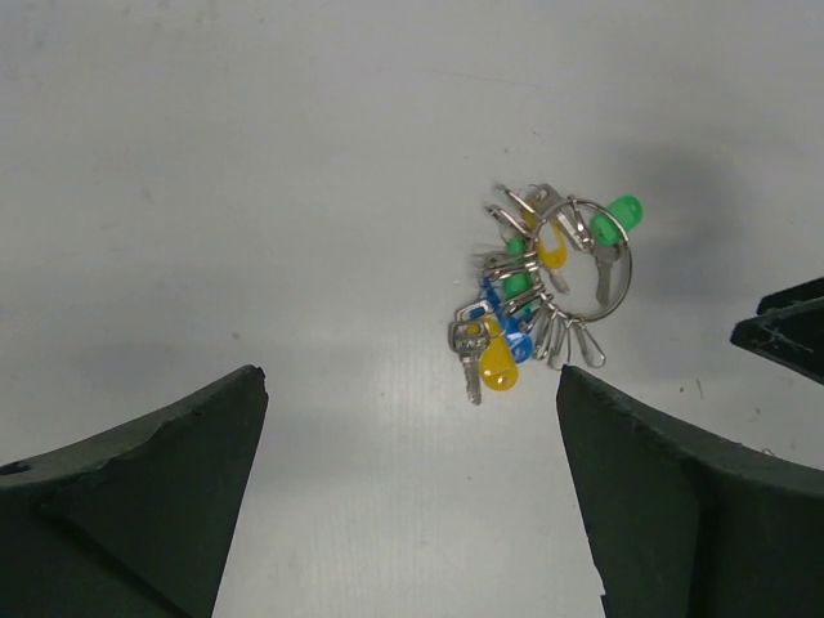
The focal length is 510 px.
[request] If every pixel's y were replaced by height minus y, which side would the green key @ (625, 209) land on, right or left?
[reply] right
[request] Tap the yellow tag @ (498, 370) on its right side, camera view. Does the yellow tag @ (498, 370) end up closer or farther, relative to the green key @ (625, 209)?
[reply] farther
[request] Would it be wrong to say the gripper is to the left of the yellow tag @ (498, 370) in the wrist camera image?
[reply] no
